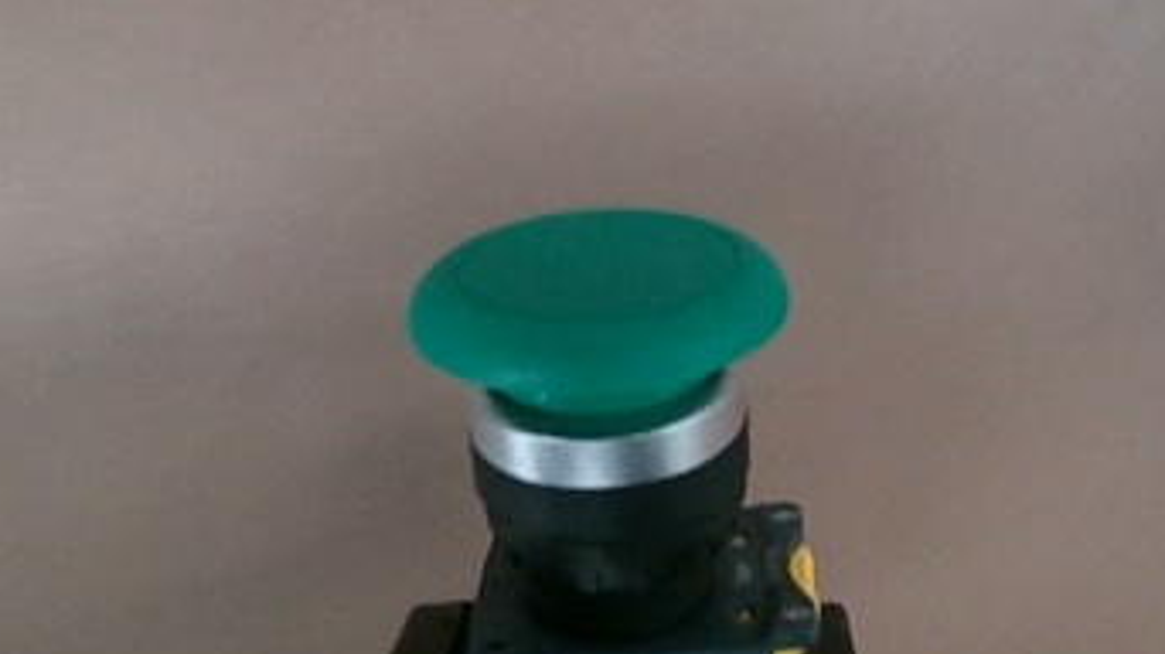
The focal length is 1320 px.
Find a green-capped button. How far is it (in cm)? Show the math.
Location: (604, 321)
Edge pixels: (414, 335), (784, 306)
Span in pixels = √((784 - 414)² + (335 - 306)²) = 371 px
Physical span ≈ 3.7 cm
Depth = focal length · physical span / span in pixels = 1320 · 3.7 / 371 = 13.2 cm
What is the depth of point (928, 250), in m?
0.318
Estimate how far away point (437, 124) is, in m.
0.323
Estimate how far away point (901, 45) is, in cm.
31.2
